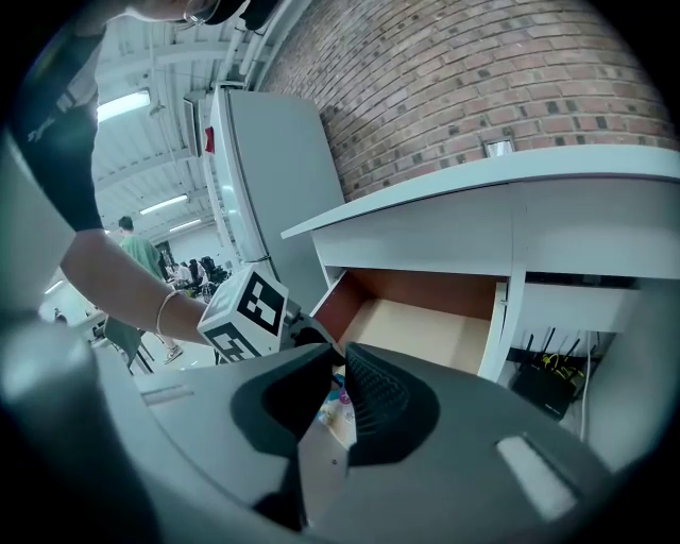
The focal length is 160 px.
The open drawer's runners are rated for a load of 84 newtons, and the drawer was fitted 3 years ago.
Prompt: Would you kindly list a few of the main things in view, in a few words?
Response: Gripper, open drawer, brick wall, people, marker cube

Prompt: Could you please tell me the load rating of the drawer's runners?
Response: 84 newtons

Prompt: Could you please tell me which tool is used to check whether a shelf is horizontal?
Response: A spirit level

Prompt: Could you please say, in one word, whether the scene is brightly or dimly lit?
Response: Brightly

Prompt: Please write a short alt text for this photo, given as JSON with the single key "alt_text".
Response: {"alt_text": "Fisheye view past a dark gripper toward an open drawer in a white desk, with a brick wall behind and people in the background"}

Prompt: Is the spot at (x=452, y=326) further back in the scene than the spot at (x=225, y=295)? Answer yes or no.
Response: Yes.

